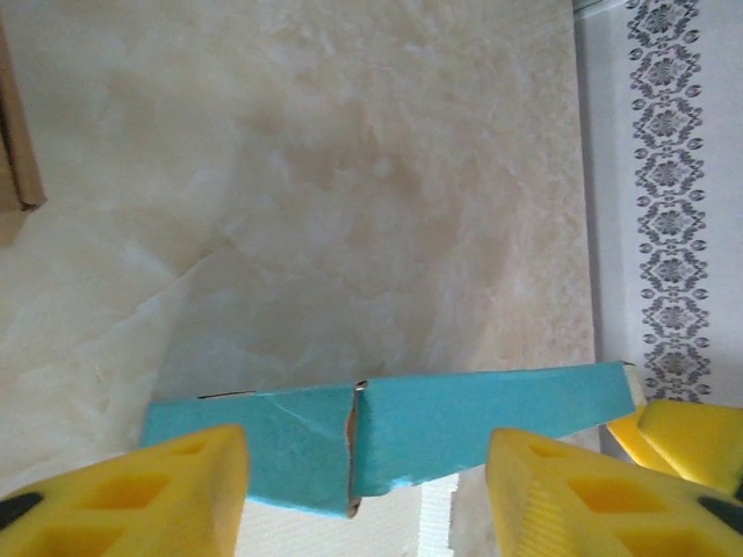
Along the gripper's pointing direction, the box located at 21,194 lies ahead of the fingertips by 5.0 centimeters.
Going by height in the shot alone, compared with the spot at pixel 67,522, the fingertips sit higher.
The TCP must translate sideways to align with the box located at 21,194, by 9.3 centimeters left.
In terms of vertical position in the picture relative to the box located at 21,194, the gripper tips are further down.
